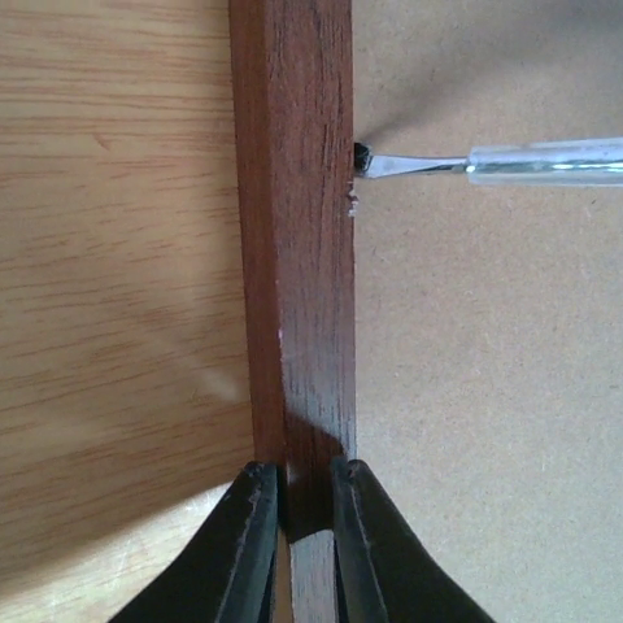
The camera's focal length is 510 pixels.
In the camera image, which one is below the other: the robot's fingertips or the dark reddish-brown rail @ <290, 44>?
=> the robot's fingertips
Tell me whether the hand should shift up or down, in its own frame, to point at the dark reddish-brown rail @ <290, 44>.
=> up
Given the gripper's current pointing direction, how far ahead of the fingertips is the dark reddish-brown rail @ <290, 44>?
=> 1.6 centimetres
